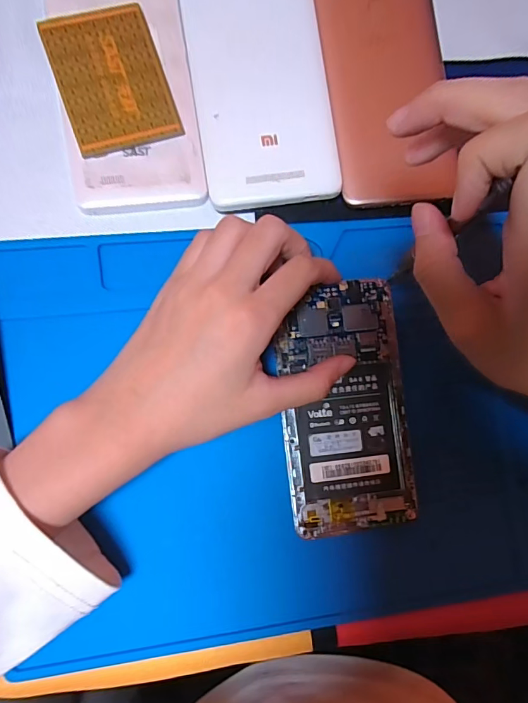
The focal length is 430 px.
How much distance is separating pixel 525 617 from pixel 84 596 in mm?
245

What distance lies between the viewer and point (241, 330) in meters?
0.199

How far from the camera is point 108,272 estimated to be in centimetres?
25.6

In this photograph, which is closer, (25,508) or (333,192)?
(25,508)

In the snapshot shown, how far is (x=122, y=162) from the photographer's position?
0.862 ft

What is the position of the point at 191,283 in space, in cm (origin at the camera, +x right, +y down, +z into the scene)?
(-3.3, -3.0, 21.3)

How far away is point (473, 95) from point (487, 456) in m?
0.180

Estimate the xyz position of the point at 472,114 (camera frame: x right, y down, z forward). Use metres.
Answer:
(0.072, -0.079, 0.157)

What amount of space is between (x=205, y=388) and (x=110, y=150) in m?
0.147

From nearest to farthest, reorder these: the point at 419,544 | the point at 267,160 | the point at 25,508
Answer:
the point at 25,508 → the point at 419,544 → the point at 267,160

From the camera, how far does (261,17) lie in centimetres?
28.0

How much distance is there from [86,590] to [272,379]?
0.133 m

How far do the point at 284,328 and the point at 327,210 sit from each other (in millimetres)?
79

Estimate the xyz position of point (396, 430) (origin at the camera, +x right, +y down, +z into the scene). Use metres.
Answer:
(0.076, 0.046, 0.237)

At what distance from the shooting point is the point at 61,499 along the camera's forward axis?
0.187m

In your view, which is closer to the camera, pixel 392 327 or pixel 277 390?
pixel 277 390

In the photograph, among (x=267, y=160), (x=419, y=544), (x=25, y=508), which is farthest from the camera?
(x=267, y=160)

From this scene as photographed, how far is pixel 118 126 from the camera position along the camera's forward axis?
10.31 inches

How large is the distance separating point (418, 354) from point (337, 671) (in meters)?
0.266

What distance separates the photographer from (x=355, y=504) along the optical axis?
22.7 cm

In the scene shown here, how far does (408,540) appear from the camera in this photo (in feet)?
0.749

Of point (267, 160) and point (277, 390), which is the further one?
point (267, 160)

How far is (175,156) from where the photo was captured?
0.265m
